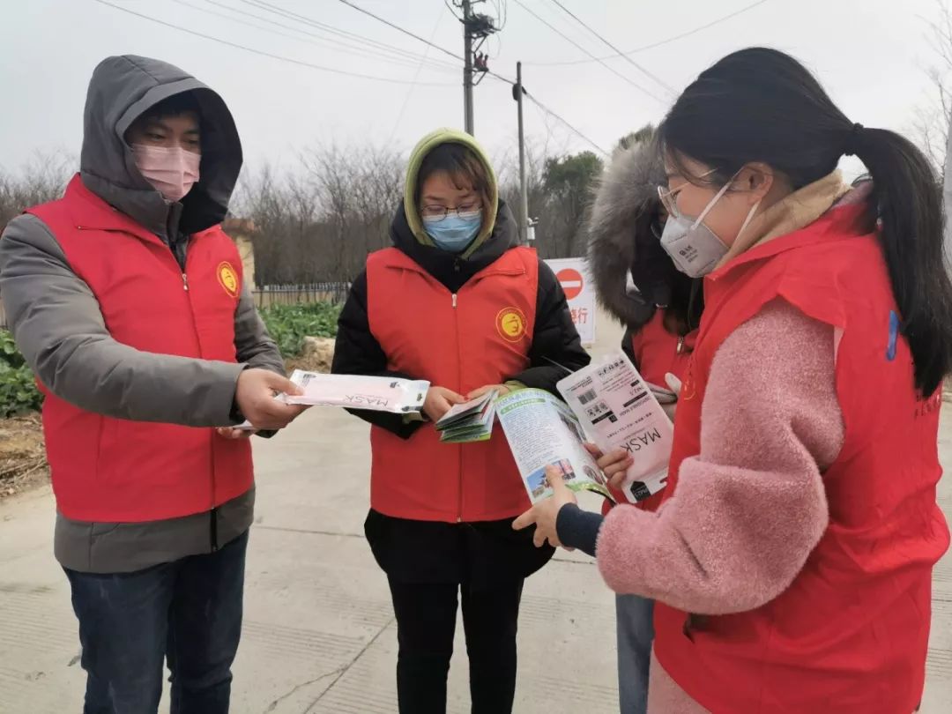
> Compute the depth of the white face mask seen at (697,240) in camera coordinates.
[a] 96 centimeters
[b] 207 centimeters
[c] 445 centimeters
[a]
